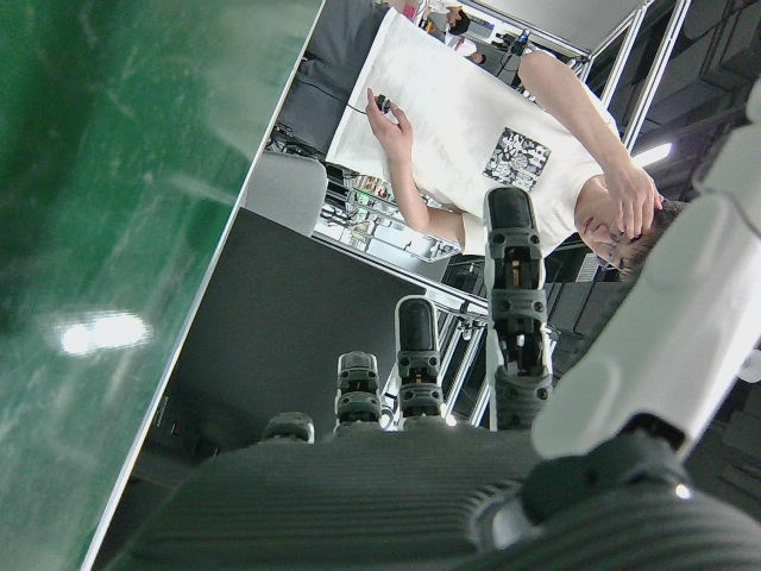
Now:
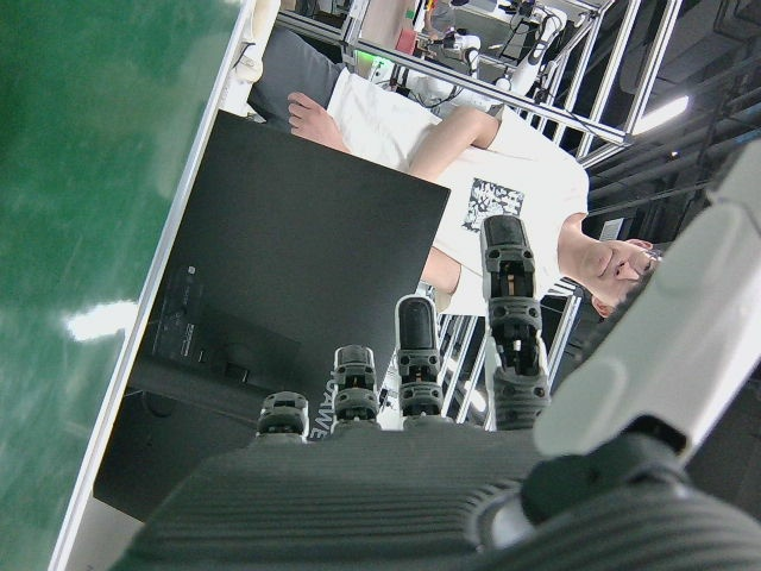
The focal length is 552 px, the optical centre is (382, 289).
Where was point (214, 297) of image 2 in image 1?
[189, 374]
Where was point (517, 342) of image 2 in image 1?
moved
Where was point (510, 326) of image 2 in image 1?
moved
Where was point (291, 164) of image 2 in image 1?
[273, 253]
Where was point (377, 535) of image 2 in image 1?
on the gripper
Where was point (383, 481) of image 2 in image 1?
on the gripper
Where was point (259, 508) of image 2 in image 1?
on the gripper
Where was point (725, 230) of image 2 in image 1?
on the gripper
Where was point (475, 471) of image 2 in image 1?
on the gripper
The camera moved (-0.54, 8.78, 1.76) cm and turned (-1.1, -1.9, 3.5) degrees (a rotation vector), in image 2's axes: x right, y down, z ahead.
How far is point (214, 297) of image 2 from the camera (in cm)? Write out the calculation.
In image 1: (189, 374)
Lens distortion: small
Corrected for the turn = (189, 374) rotated by (1.1, 1.9, -3.5) degrees = (215, 373)
Shift in y = 373 - 297 = 76 px
Pixels from centre = 373 - 289 = 84 px
Depth = (focal length * move down - pixels from centre * move ahead) / shift = (552 * 8.78 - 84 * 1.76) / 76 = (4846.56 - 147.84) / 76 = 4698.72 / 76 = 61.8 cm
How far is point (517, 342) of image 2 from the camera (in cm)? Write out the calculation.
In image 1: it moved, so can't triangulate
Depth ≈ 17.6 cm
